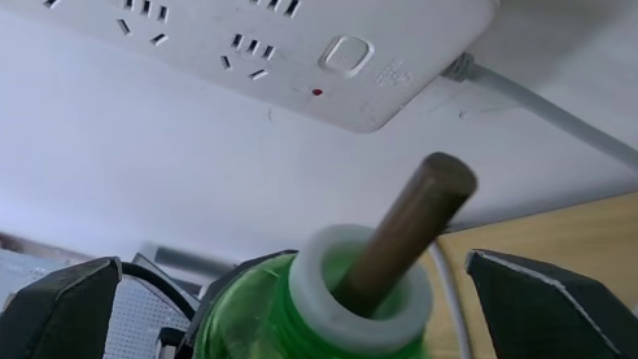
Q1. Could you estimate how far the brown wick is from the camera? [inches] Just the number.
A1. 2.7

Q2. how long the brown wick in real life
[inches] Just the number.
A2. 1.1

